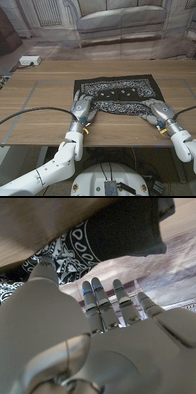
the spot at pixel (80, 232) distance from viewpoint (cm) ... 9.2
the spot at pixel (107, 291) distance from viewpoint (cm) ... 65.8
the spot at pixel (4, 270) distance from viewpoint (cm) ... 15.0
the spot at pixel (66, 224) distance from viewpoint (cm) ... 9.3
the spot at pixel (21, 366) distance from viewpoint (cm) ... 4.0
